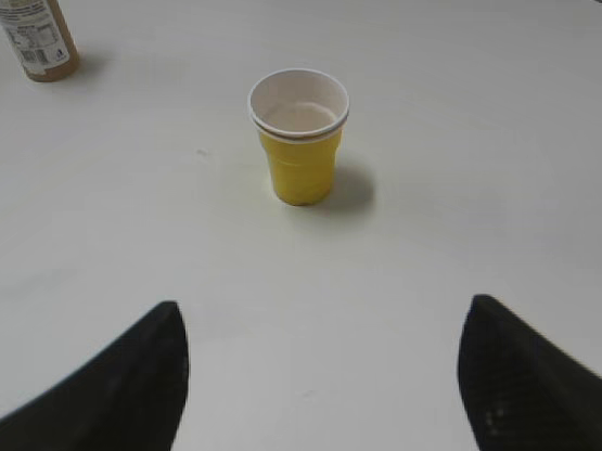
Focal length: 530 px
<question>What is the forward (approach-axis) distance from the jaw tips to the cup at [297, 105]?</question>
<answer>~304mm</answer>
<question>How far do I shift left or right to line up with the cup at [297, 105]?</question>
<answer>left 16mm</answer>
